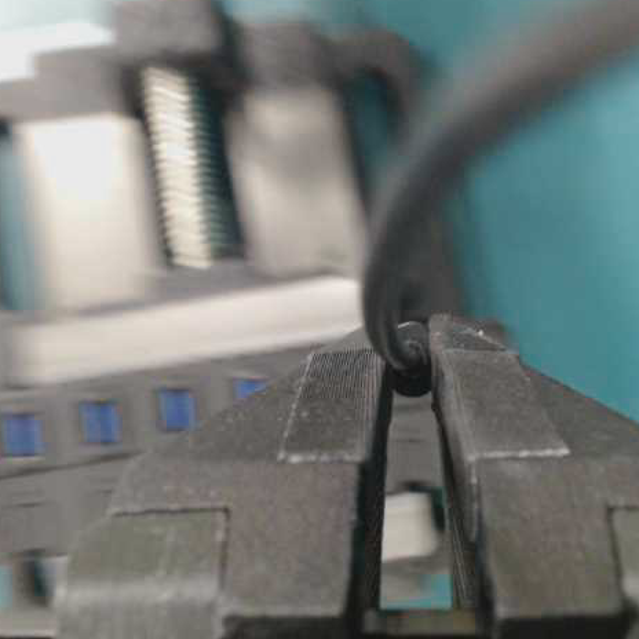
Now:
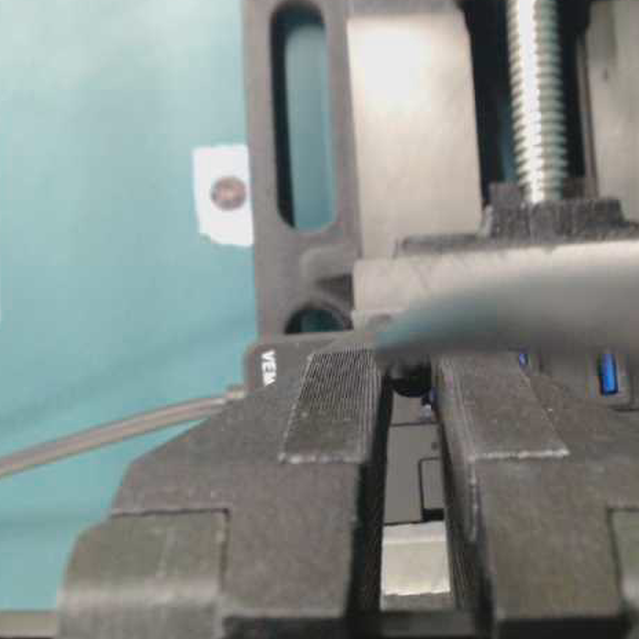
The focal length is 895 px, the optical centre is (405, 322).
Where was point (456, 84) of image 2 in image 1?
[126, 177]
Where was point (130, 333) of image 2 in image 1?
out of view
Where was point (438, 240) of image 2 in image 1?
[101, 304]
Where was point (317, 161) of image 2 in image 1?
[28, 253]
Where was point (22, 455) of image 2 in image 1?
out of view
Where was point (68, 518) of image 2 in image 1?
out of view
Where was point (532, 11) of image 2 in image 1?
[176, 114]
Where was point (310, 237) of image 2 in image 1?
[18, 317]
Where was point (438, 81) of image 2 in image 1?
[111, 176]
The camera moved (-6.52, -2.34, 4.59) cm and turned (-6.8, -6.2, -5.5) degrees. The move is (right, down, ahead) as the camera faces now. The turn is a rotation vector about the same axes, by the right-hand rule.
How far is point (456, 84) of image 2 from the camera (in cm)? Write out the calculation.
In image 1: (126, 177)
Lens distortion: small
With the camera's turn undone = (126, 177) rotated by (6.8, 6.2, 5.5) degrees = (243, 49)
Parallax in x = 243 - 456 = -213 px
Pixels from centre = 243 - 405 = -162 px
Depth = (focal length * move right - pixels from centre * move ahead) / parallax = (895 * (-6.52) - (-162) * 4.59) / (-213) = (-5835.4 - (-743.58)) / (-213) = -5091.82 / (-213) = 23.9 cm
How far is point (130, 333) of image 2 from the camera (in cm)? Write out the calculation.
In image 1: out of view, so can't triangulate
Depth ≈ 26.7 cm
